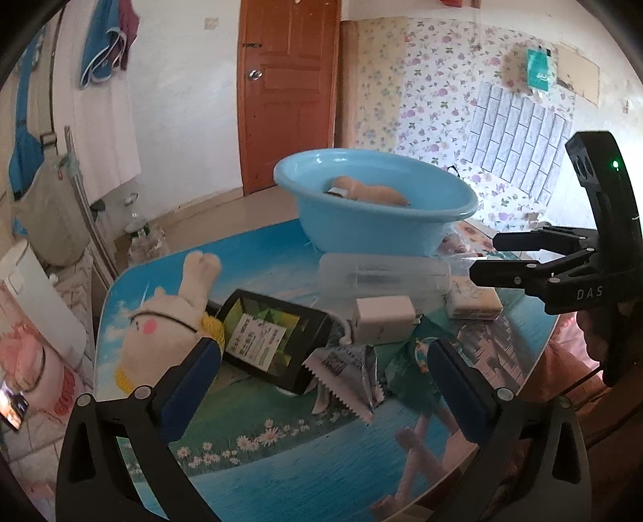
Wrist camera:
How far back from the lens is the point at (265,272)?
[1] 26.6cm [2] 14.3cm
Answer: 1
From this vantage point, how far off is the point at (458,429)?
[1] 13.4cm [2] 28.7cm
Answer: 1
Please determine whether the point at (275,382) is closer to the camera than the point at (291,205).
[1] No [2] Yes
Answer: 2
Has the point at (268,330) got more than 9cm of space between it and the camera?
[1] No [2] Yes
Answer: 2
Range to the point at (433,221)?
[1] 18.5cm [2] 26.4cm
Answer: 1
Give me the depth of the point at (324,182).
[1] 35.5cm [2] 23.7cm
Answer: 1
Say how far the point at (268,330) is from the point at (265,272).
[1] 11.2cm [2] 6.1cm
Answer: 1
